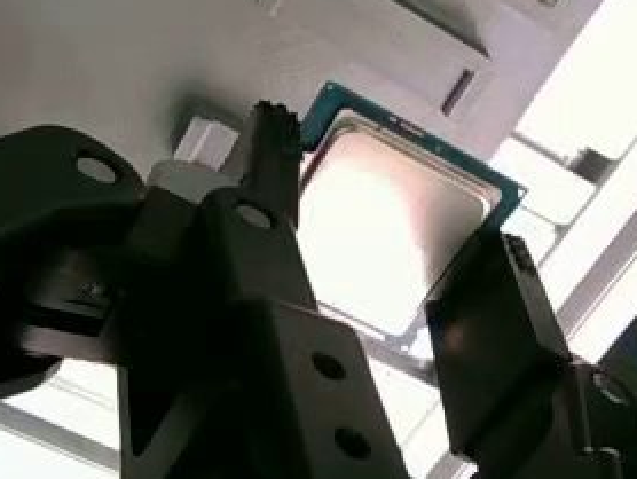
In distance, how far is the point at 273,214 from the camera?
0.377 feet

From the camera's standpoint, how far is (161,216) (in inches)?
4.50

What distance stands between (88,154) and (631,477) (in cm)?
7.4

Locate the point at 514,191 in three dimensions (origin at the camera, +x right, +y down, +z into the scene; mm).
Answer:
(32, -8, 147)

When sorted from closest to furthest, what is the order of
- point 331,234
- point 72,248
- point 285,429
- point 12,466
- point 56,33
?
point 285,429 < point 72,248 < point 331,234 < point 56,33 < point 12,466

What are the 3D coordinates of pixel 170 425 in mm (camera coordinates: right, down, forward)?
(-16, 20, 99)

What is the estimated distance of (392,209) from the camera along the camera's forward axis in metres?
0.15

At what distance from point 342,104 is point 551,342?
0.156ft

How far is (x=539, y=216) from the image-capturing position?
10.28 inches

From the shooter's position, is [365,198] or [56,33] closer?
[365,198]

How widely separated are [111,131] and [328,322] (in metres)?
0.16

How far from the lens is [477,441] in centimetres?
13.3

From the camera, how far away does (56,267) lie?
4.10 inches

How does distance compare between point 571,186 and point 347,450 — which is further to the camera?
point 571,186

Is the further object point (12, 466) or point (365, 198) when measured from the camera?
point (12, 466)

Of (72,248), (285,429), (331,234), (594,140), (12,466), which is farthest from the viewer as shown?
(12,466)

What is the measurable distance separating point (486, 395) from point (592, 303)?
5.99 inches

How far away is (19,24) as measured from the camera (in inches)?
8.94

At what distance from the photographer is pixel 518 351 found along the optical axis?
0.13m

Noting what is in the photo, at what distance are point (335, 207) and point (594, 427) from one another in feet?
0.18

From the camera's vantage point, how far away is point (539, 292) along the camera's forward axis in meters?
0.14

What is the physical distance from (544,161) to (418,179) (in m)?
0.12

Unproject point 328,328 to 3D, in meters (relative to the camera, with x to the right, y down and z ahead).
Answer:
(0.001, 0.009, 0.094)
